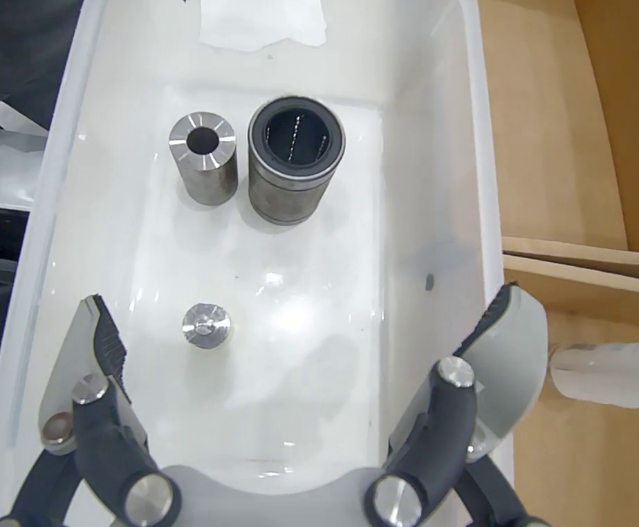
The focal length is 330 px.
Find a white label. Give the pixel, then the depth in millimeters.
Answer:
(263, 7), 193 millimeters

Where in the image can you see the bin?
(466,131)

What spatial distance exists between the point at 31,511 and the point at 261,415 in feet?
0.509

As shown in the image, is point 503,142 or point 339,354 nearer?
point 339,354

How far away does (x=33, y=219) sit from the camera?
0.377ft

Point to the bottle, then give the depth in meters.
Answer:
(638,383), 0.186 meters

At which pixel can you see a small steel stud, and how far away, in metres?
(208, 326), 0.169 metres

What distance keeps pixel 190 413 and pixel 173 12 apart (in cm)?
24.9

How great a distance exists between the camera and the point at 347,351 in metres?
0.227

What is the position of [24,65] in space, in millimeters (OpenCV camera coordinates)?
(-364, -247, 364)

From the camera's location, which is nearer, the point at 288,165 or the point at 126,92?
the point at 288,165

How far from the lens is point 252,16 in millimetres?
198

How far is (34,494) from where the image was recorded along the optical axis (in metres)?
0.065

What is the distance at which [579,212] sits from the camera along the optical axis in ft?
0.933

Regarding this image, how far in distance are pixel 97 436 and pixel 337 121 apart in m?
0.172

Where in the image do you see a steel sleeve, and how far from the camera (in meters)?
[202,156], 0.184 meters

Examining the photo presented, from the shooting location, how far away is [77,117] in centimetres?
13.0

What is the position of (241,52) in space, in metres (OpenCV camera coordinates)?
(-0.054, -0.144, 0.223)

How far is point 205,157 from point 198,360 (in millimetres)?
127

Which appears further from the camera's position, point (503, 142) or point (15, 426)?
point (503, 142)

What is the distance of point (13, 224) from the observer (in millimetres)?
423

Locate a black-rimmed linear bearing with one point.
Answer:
[297, 160]

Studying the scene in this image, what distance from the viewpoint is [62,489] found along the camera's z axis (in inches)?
2.74
